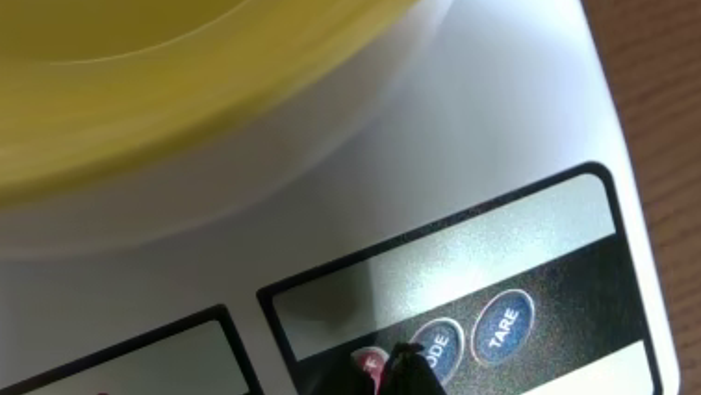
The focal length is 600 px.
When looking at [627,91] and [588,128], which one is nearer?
[588,128]

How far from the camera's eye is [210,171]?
0.09 metres

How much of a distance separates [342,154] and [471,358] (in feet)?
0.15

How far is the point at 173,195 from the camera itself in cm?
9.5

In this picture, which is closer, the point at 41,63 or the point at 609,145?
the point at 41,63

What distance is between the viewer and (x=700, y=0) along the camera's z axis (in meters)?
0.13

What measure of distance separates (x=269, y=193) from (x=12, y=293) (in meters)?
0.04

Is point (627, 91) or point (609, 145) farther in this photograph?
point (627, 91)

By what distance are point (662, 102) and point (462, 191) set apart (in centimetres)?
6.1

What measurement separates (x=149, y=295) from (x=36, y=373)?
2.2cm

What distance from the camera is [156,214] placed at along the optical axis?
0.10 metres

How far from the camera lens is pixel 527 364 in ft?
0.38

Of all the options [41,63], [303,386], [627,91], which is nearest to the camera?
[41,63]

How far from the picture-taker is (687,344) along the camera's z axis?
5.42 inches

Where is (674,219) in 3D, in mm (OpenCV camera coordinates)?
(75, 5, 135)

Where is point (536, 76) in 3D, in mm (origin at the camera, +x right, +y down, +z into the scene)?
(33, -22, 106)

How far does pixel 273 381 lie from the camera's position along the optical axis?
0.353 feet

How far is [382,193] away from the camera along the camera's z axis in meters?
0.10

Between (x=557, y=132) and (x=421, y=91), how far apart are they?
0.03 m

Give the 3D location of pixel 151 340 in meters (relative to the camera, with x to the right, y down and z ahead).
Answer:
(-0.033, 0.024, 0.104)

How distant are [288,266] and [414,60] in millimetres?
41

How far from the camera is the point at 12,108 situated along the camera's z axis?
0.08 m

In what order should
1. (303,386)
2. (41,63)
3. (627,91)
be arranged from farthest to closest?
(627,91), (303,386), (41,63)
